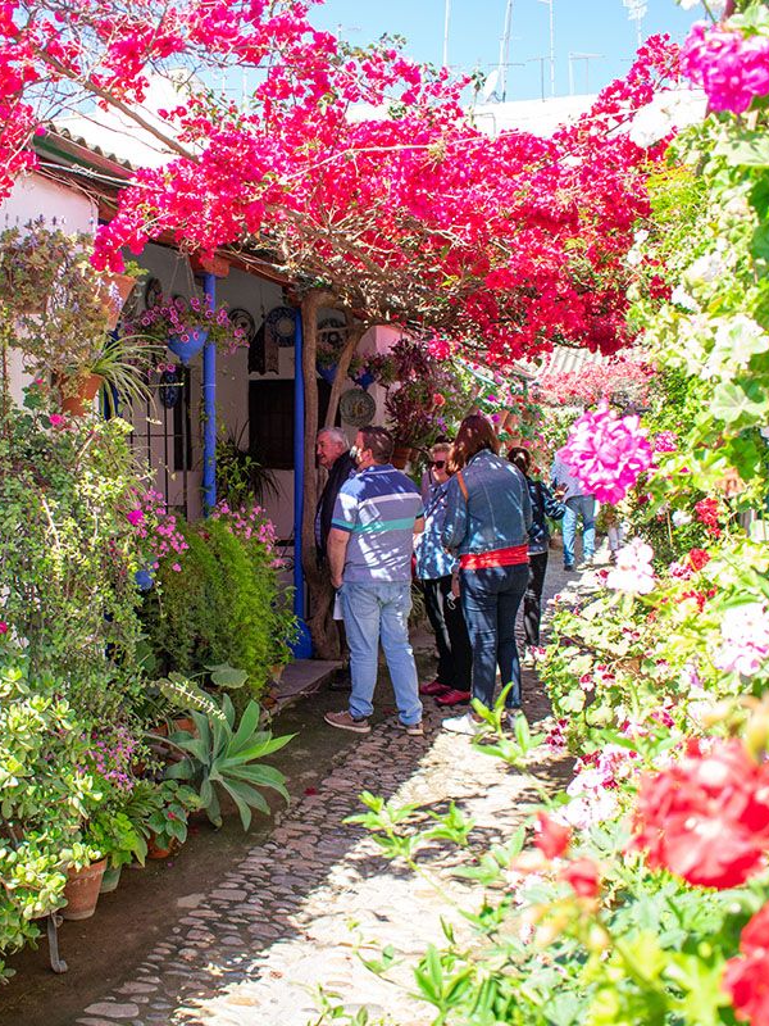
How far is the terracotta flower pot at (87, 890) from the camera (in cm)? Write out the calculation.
Opposite edges: (91, 862), (78, 920)
Real span ≈ 23.6 cm
Span in the image = √((91 − 78)² + (920 − 862)²) = 59 px
Focal length ≈ 1180 px
Distance from the camera = focal length × real span ÷ span in the image = 1180 × 23.6 ÷ 59 = 472.0 cm
